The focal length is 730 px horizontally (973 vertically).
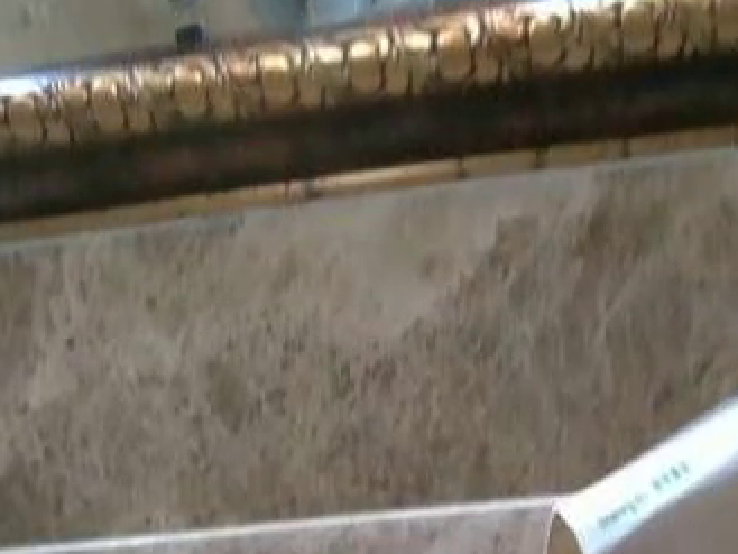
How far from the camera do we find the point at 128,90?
13.99 inches

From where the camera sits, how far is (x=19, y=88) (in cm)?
36.7

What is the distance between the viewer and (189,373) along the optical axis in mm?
383

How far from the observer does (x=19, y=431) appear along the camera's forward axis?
0.409m

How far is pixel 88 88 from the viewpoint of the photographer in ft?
1.179

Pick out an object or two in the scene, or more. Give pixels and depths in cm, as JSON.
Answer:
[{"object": "tube", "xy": [705, 503], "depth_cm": 24.7}]

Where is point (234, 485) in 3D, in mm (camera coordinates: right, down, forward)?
(-68, 81, 388)

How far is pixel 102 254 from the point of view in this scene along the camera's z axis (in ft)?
1.258

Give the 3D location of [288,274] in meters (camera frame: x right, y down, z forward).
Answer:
(-0.037, 0.000, 0.364)

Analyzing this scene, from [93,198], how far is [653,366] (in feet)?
0.896

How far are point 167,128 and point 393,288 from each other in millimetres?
114

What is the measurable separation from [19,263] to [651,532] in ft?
1.034

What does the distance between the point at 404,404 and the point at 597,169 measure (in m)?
0.126

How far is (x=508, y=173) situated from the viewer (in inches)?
13.15

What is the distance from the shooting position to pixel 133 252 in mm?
380
